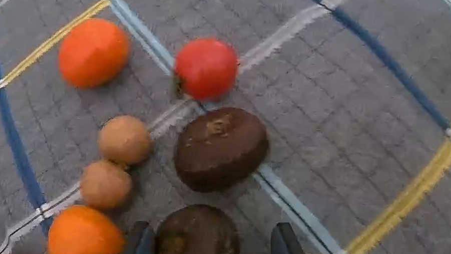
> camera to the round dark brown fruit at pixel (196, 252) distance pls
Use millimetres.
107 mm
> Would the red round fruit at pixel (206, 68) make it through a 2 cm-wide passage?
No
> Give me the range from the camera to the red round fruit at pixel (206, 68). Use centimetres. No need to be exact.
14 cm
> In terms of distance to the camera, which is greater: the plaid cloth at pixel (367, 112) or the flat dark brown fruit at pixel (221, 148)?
The plaid cloth
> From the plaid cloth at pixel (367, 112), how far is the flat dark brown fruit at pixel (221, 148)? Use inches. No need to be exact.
3 in
